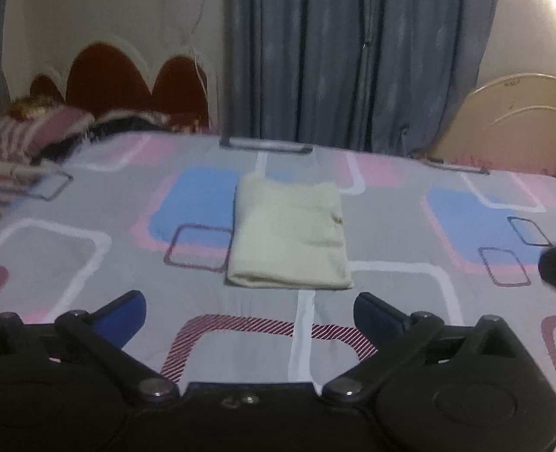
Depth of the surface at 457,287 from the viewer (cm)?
About 45.4 cm
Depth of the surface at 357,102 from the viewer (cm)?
About 153.0 cm
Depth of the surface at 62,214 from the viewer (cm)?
About 52.2 cm
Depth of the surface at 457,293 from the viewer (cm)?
About 44.4 cm
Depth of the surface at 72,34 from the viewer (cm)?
About 139.3 cm
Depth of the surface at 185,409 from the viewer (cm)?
About 5.3 cm
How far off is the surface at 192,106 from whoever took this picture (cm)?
About 161.8 cm
